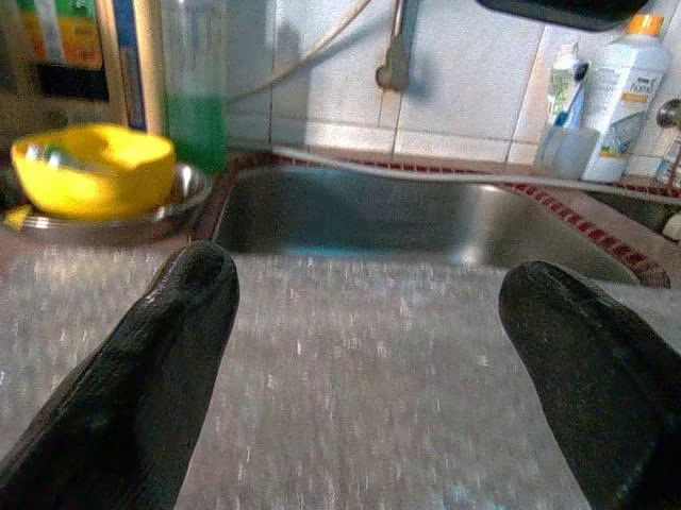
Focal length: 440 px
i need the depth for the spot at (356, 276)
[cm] It's 27.6 cm away.
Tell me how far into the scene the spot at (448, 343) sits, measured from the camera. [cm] The camera is 22.8 cm from the spot at (448, 343).
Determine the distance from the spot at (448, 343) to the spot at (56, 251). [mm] Straight line: 244 mm.
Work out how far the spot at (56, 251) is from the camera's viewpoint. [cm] Somewhere near 27.0 cm.
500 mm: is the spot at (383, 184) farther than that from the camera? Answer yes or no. Yes
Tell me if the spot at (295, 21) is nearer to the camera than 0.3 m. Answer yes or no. No
